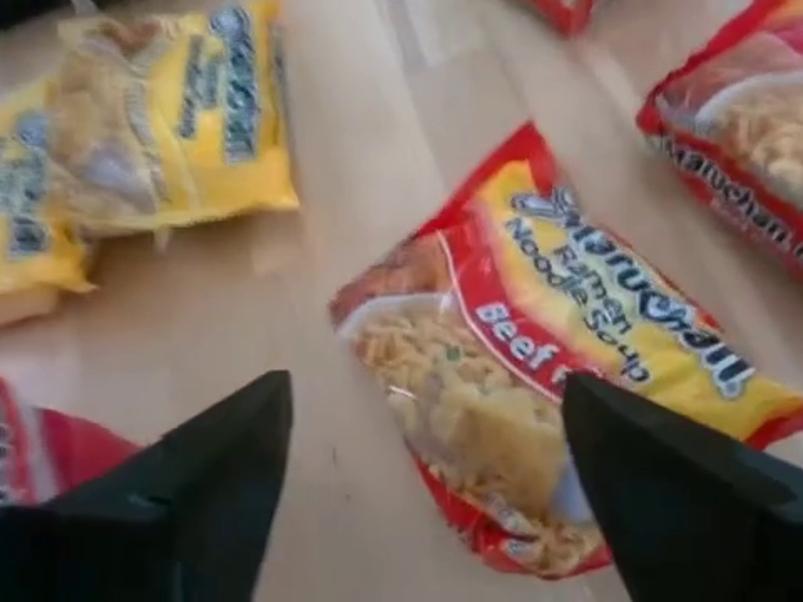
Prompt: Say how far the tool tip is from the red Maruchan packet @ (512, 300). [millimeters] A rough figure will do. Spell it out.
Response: Sixty-three millimetres.

